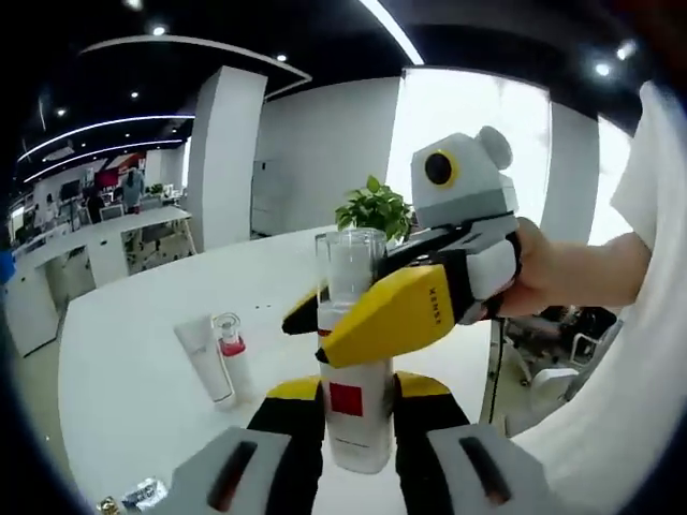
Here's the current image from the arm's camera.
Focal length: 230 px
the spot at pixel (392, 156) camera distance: 2.33 metres
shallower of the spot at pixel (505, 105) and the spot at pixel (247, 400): the spot at pixel (247, 400)
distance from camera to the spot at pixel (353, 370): 0.08 metres
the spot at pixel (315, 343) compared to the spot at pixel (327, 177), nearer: the spot at pixel (315, 343)
